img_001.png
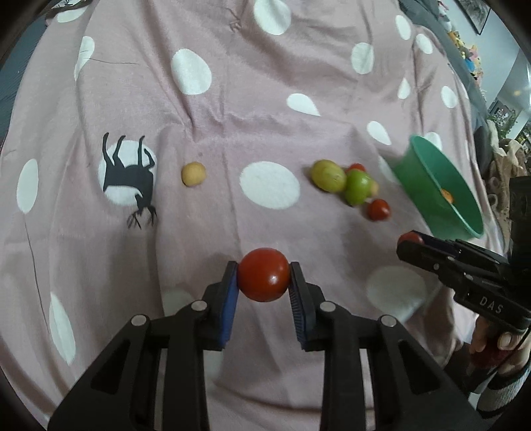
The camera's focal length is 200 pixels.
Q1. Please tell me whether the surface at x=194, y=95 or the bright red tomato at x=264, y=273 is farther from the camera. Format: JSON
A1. {"estimate": "surface at x=194, y=95"}

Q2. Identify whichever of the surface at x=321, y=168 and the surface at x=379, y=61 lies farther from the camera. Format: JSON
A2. {"estimate": "surface at x=379, y=61"}

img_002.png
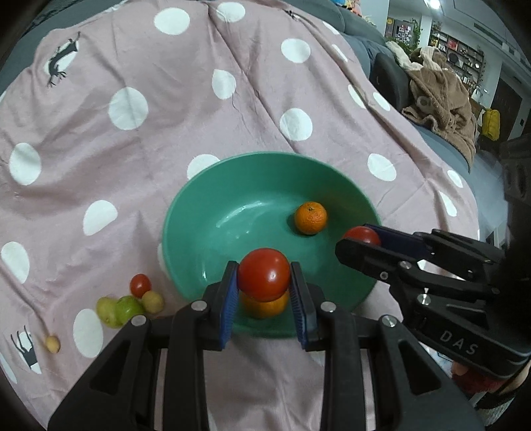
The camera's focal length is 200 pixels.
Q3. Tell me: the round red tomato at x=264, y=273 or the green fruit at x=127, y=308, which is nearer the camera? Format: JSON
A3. {"estimate": "round red tomato"}

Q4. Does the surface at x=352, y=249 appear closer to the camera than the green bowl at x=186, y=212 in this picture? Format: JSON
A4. {"estimate": true}

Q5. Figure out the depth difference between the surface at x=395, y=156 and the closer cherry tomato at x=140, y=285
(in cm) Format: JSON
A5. {"estimate_cm": 18}

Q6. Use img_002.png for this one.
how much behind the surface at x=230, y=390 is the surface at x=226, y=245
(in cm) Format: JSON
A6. {"estimate_cm": 12}

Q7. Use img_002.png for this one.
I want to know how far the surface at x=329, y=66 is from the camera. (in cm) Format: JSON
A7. {"estimate_cm": 35}

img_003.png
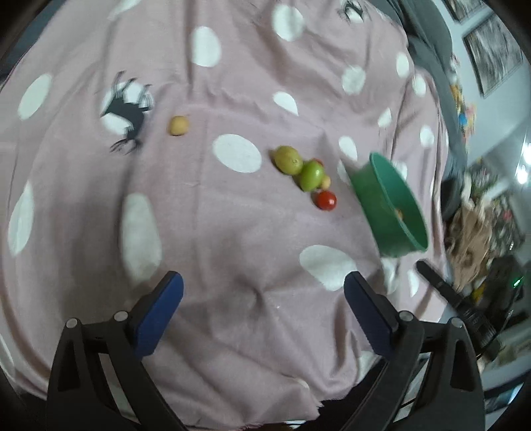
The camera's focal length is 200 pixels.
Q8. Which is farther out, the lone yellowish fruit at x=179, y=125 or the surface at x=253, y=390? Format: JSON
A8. {"estimate": "lone yellowish fruit at x=179, y=125"}

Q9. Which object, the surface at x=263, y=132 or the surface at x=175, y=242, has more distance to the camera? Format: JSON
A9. {"estimate": "surface at x=263, y=132"}

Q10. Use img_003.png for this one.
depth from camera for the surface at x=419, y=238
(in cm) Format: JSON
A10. {"estimate_cm": 32}

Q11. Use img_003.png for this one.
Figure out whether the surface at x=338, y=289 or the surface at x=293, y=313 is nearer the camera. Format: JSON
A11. {"estimate": "surface at x=293, y=313"}

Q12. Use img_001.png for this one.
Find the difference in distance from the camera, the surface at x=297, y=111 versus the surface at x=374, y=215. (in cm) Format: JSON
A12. {"estimate_cm": 6}

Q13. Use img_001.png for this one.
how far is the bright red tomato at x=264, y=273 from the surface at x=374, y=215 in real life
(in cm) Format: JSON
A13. {"estimate_cm": 18}

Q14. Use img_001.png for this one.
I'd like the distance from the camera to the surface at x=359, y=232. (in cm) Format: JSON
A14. {"estimate_cm": 21}

